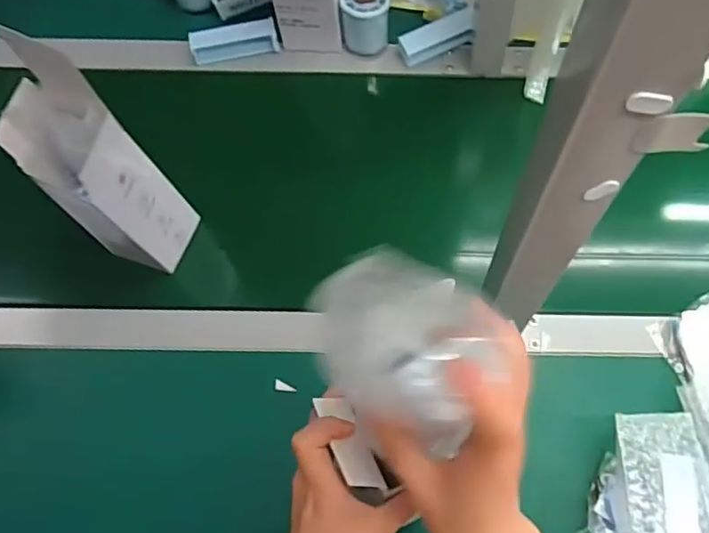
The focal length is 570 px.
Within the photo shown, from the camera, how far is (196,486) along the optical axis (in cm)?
64.7

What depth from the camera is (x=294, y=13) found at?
0.659m

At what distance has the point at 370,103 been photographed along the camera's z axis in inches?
31.44

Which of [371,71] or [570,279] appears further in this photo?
[371,71]

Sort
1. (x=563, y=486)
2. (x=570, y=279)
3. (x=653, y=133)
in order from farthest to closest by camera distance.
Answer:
(x=570, y=279) → (x=563, y=486) → (x=653, y=133)

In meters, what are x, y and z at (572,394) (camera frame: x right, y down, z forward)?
(0.218, 0.128, 0.545)

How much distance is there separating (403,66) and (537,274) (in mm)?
445

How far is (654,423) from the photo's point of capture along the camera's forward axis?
45.7 cm

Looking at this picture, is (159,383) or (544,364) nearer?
(544,364)

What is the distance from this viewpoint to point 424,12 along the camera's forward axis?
0.719m

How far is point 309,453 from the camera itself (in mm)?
336

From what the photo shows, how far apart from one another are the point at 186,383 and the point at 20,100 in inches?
13.03

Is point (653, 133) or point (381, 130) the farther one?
point (381, 130)

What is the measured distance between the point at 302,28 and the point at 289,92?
8.2 centimetres

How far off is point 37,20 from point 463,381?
0.804 metres

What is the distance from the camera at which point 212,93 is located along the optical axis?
691mm

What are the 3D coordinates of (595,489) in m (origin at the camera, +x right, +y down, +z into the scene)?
(0.218, 0.202, 0.488)

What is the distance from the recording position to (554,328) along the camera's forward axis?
562 mm

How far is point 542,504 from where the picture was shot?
0.531 meters

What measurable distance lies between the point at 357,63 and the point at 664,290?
449mm

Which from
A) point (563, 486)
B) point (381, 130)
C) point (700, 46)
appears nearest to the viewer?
point (700, 46)

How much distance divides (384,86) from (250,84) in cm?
18.5

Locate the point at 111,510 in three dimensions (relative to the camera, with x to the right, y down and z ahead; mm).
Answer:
(-240, 244, 586)
